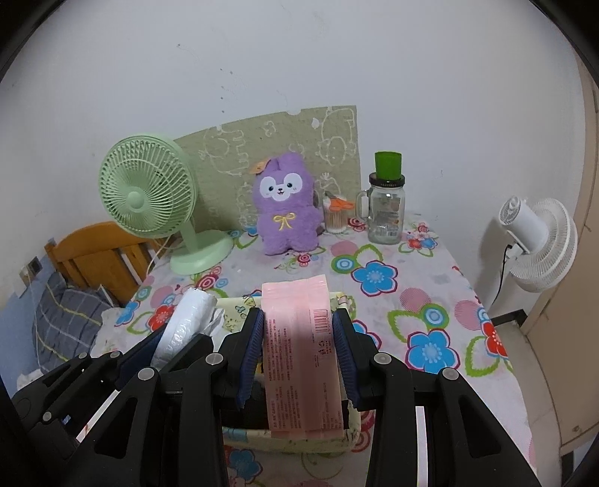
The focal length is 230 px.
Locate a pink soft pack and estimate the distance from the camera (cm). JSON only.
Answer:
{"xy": [296, 318], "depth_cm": 12.1}

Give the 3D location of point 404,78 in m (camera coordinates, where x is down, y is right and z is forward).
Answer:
(-0.406, 0.243, 0.367)

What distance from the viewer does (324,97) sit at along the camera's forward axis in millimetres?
420

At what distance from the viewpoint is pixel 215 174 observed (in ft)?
1.761

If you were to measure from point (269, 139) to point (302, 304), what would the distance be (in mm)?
470

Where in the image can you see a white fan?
[536, 240]

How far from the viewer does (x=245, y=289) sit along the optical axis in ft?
1.370

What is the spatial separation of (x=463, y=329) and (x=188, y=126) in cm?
69.8

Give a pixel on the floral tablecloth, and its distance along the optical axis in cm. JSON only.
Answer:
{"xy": [411, 292], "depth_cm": 34.6}

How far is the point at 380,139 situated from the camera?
18.33 inches

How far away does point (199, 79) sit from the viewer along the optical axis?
388 millimetres

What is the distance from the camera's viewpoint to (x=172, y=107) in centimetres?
42.4

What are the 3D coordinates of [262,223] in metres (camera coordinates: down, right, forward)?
(-0.070, -0.072, 0.474)

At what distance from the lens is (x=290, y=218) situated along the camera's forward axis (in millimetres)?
456

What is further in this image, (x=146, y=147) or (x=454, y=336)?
(x=146, y=147)

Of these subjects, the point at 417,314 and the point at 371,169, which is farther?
the point at 371,169

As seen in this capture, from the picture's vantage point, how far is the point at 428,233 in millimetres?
472

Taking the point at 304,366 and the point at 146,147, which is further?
the point at 146,147

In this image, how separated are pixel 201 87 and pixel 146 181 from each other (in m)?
0.287

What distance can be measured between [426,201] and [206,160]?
58.7cm
